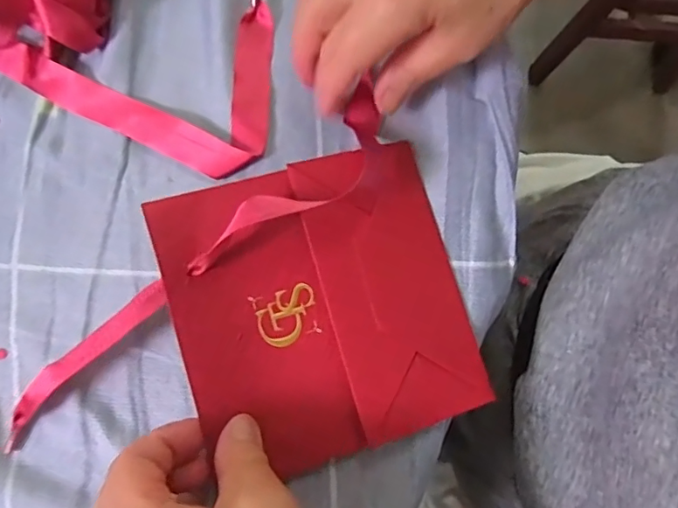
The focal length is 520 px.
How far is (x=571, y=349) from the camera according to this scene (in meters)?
0.283

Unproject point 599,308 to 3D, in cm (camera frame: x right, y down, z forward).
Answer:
(13.8, 2.9, 27.7)

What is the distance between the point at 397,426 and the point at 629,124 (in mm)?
1267

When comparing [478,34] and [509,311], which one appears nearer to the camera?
[478,34]

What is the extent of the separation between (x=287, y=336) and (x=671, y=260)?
17.6cm

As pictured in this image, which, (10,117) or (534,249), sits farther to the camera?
(534,249)

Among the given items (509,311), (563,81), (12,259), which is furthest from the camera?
(563,81)

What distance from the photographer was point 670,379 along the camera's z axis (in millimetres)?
214

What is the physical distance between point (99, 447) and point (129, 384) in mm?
32

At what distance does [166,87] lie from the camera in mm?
287

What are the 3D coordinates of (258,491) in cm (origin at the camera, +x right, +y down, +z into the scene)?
(-3.0, 8.9, 19.5)

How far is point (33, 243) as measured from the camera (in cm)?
27.1

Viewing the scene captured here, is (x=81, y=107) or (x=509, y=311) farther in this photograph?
(x=509, y=311)

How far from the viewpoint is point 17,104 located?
281 mm

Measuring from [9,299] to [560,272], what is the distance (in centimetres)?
30.5

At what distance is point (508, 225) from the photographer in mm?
285

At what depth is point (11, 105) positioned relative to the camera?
28.1cm

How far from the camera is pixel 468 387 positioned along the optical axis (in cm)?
25.6

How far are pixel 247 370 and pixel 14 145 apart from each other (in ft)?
0.575

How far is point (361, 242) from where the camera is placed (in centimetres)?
26.1

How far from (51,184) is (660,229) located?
1.013ft

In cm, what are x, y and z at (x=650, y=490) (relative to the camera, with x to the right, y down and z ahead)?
(12.1, 9.2, 20.4)

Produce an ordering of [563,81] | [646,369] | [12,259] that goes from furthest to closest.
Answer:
[563,81] → [12,259] → [646,369]
